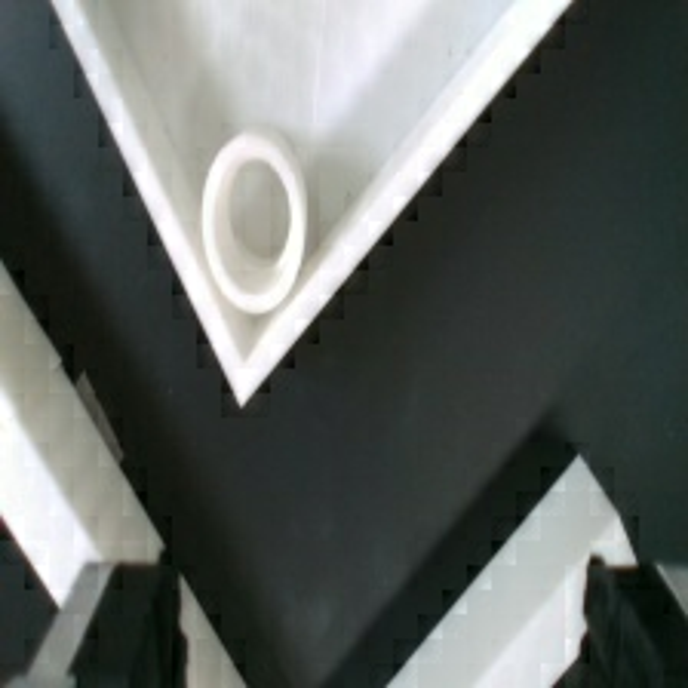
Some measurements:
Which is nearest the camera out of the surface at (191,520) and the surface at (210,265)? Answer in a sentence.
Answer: Pretty sure it's the surface at (210,265).
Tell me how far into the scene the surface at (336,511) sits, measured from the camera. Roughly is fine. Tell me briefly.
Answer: About 20 centimetres.
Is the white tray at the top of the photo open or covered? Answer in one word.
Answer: Open
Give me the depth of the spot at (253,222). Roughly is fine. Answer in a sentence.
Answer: It's 18 centimetres away.
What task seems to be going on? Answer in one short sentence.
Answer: The gripper seems to be picking up or placing a white ring at a white tray.
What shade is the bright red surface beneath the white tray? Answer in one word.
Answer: Black
